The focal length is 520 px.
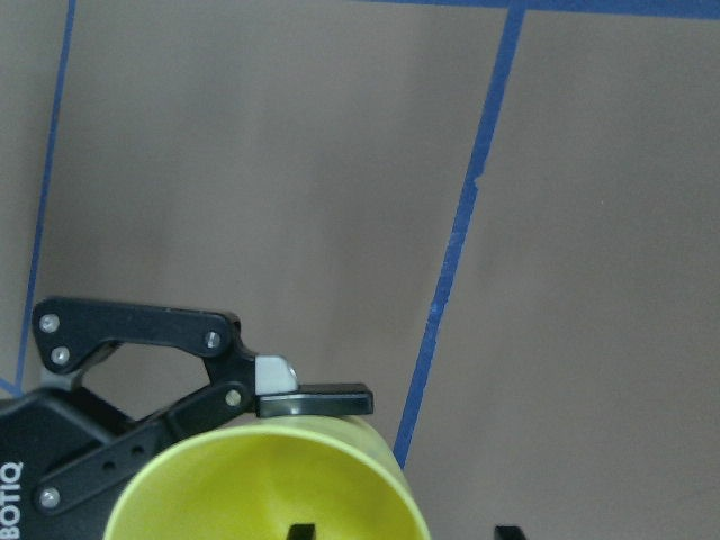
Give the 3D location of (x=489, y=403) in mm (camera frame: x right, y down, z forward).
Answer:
(77, 81, 310)

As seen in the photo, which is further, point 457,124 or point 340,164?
point 340,164

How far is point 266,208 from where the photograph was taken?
1.240 feet

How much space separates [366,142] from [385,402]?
17.1 centimetres

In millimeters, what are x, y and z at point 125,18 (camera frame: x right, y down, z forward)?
(-199, -211, 438)

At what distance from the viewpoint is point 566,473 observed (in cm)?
29.2

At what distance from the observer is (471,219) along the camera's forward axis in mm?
311

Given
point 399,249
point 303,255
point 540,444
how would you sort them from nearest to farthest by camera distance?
point 540,444
point 399,249
point 303,255

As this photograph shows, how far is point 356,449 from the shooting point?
0.148 meters

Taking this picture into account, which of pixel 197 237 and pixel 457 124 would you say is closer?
pixel 457 124

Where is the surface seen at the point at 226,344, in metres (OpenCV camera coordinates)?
(-0.045, 0.026, 0.174)

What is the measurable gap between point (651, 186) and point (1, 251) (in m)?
0.584

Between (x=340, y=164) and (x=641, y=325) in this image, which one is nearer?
(x=641, y=325)

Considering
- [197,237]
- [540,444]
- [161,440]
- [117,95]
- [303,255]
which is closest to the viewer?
[161,440]

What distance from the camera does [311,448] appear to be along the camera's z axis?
0.184 m

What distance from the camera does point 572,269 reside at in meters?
0.287

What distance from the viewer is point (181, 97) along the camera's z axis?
411 mm

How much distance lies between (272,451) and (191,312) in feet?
0.189

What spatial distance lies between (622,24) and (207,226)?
30.4 cm

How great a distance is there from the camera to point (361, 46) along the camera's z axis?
339 millimetres

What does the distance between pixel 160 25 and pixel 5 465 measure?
0.365 m

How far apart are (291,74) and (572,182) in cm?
20.3

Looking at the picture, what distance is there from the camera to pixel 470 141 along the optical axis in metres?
0.309
